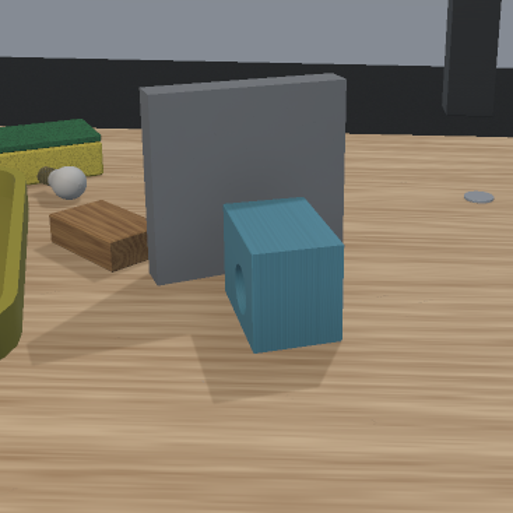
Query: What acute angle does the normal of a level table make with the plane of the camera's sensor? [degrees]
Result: 23°
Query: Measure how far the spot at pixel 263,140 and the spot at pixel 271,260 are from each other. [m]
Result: 0.11m
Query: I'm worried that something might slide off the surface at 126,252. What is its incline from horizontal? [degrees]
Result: 90°
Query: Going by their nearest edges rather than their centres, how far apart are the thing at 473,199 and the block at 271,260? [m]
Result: 0.19m
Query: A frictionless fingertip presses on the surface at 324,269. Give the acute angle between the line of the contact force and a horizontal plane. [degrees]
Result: 0°
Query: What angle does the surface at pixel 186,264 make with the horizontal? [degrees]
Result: 90°
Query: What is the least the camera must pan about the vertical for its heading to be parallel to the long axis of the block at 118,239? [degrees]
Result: 43°
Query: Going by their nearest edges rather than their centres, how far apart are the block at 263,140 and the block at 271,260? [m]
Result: 0.02m
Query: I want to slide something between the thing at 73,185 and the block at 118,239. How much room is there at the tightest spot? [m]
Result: 0.06m
